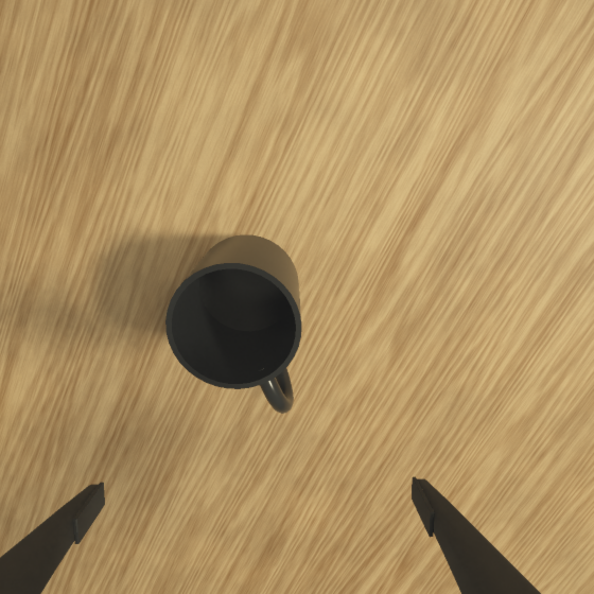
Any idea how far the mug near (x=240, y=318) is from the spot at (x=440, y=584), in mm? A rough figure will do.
297
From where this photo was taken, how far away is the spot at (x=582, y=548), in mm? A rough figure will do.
378
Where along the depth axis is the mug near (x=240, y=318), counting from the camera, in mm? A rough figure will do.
305
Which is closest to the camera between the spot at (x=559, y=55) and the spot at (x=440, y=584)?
spot at (x=559, y=55)
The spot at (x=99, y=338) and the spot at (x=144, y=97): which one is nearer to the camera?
spot at (x=144, y=97)
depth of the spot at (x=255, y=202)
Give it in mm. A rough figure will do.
285
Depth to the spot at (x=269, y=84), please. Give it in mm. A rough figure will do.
265
